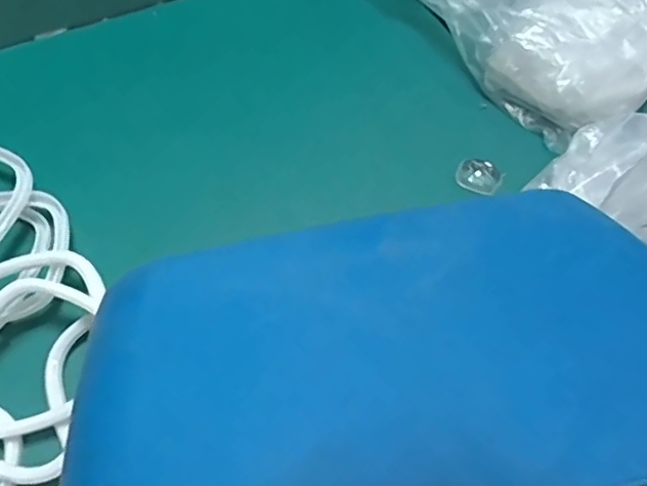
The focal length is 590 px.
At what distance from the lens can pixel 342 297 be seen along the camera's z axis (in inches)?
8.77

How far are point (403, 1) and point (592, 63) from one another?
8.81 inches

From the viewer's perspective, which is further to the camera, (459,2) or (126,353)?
(459,2)

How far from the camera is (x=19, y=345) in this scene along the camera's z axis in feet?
1.52

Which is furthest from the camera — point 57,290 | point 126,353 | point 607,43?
point 607,43

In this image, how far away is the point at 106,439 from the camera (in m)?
0.19

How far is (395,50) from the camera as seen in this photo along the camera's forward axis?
646 mm

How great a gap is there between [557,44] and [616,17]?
0.09 metres

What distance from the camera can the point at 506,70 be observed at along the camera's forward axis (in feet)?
1.94

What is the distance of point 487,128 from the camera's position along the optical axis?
2.087 ft

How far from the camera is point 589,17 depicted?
580mm

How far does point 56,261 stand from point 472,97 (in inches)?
17.49

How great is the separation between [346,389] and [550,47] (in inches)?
18.79

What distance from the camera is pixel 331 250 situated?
23.3 centimetres

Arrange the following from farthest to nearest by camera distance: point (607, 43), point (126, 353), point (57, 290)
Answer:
point (607, 43), point (57, 290), point (126, 353)

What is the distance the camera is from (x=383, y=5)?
0.69 metres

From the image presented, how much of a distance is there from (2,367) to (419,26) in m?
0.55

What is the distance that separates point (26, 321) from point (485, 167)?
424mm

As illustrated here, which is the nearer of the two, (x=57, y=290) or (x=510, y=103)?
(x=57, y=290)

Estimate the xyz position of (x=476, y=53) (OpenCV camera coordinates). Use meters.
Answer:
(0.164, -0.203, 0.616)

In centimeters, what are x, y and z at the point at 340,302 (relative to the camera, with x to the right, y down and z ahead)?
(0.6, 2.2, 22.2)

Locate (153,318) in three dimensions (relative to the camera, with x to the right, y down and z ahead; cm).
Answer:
(-6.3, 2.7, 21.8)
